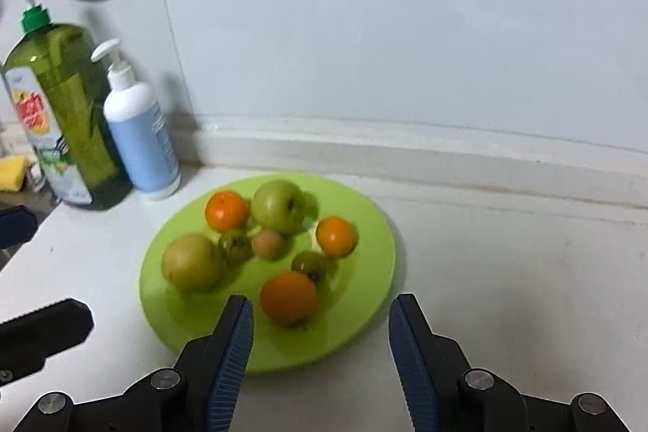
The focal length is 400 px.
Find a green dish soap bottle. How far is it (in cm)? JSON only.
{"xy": [57, 85], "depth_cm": 32.6}
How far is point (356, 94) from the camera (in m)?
0.384
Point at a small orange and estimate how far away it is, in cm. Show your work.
Pixel: (334, 232)
Opposite edges: (329, 217), (342, 256)
Size in the image = sqrt((342 - 329)^2 + (256 - 217)^2) = 41 px
Physical size ≈ 3.5 cm
Distance = focal length * physical size / size in the image = 400 * 3.5 / 41 = 34.1 cm
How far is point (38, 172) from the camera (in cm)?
53.7
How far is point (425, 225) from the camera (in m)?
0.363
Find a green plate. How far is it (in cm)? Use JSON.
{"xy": [356, 288], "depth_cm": 29.7}
